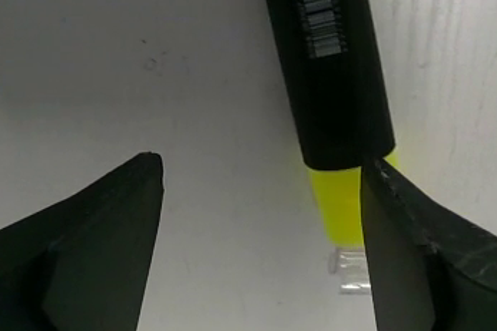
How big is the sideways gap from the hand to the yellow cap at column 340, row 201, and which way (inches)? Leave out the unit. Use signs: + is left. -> -0.9
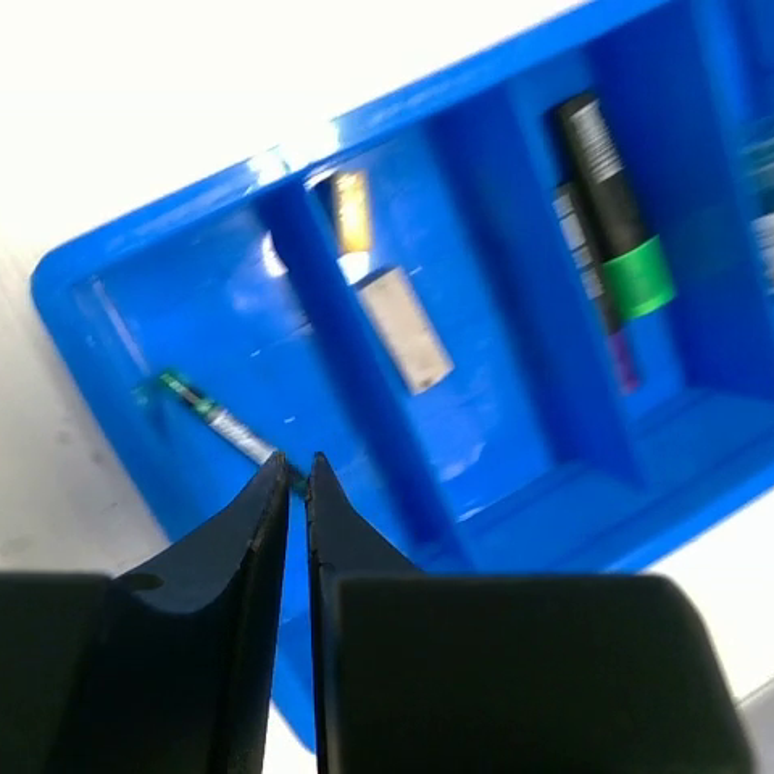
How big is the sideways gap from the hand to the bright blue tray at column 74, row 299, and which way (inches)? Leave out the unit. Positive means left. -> +2.5
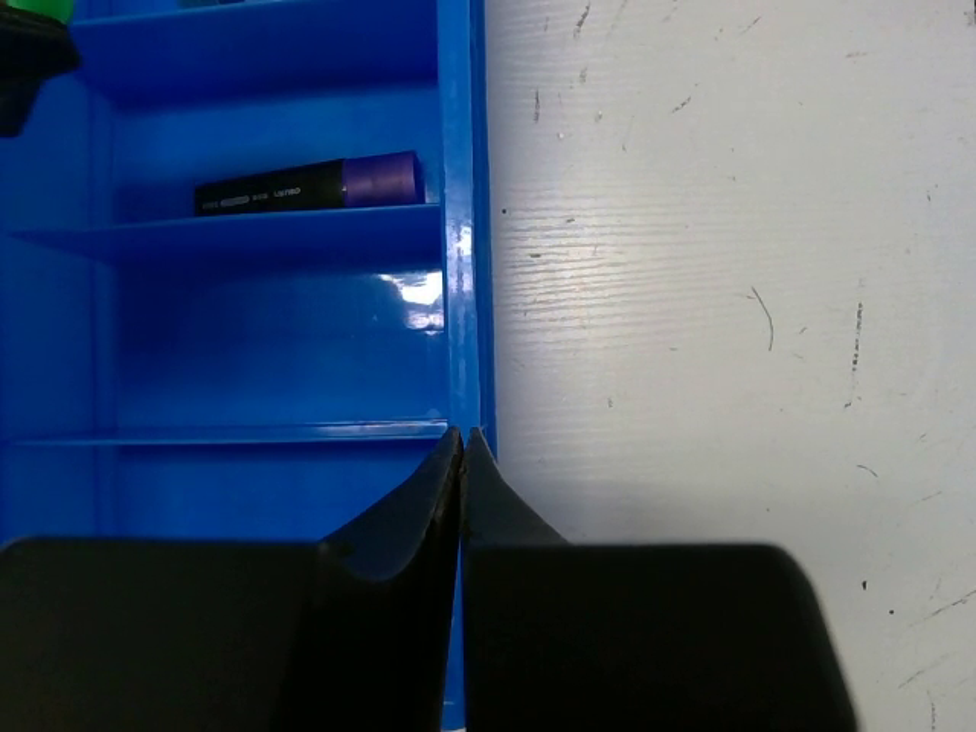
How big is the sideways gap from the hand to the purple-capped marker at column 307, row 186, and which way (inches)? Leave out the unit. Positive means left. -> +2.9
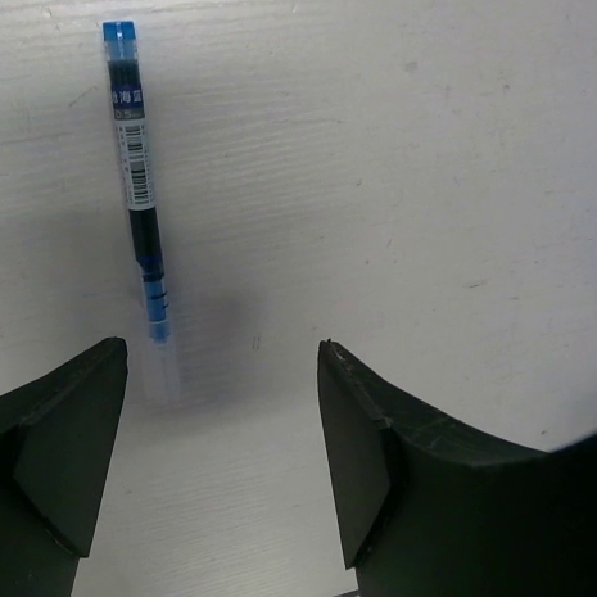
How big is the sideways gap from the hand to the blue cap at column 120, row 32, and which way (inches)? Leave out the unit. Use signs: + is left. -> +1.2
